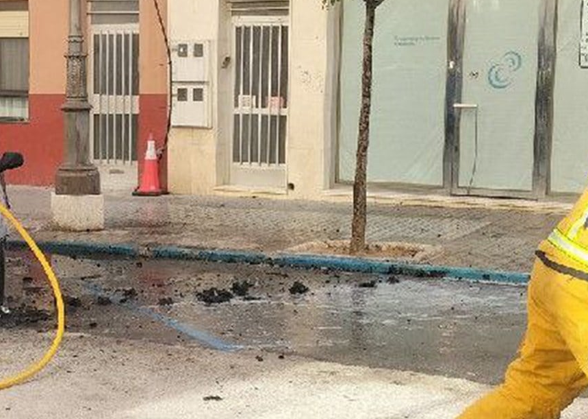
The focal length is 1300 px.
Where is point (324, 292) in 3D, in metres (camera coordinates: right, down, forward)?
(0.26, 0.70, 10.98)

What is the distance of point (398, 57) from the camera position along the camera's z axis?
17187 mm

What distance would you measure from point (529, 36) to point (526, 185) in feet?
6.09

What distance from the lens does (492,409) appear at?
4.51m

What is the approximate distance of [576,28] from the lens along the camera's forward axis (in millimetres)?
15962

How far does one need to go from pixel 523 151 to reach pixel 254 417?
1043cm

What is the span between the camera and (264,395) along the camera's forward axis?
7.11 meters

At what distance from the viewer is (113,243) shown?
13324mm

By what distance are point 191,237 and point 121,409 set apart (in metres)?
7.18

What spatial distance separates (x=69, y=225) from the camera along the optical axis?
14.3 meters

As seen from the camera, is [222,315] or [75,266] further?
[75,266]

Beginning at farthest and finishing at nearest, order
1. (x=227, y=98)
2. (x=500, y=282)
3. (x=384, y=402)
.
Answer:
(x=227, y=98) → (x=500, y=282) → (x=384, y=402)

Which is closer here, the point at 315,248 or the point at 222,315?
the point at 222,315

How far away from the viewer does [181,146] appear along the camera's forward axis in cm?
1864

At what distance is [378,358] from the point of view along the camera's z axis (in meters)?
8.23

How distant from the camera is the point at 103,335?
8.78 m

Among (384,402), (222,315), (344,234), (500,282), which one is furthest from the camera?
(344,234)

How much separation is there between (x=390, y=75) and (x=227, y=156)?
9.19 feet

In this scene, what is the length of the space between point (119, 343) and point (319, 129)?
31.0ft

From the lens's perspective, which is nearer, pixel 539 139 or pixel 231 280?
pixel 231 280

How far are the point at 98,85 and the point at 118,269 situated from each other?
309 inches

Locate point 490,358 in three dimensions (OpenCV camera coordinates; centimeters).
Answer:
(125, 95, 831)

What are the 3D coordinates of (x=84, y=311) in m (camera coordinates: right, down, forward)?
(-1.58, 0.77, 9.74)
